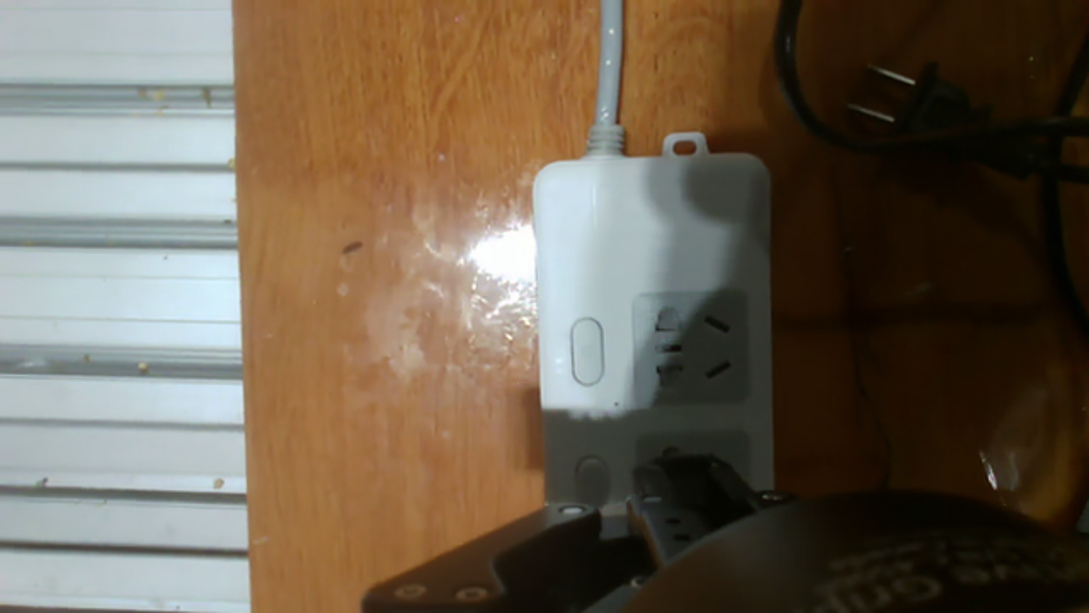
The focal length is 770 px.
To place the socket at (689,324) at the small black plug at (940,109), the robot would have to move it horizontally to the right in the image.
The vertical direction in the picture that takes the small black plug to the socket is down.
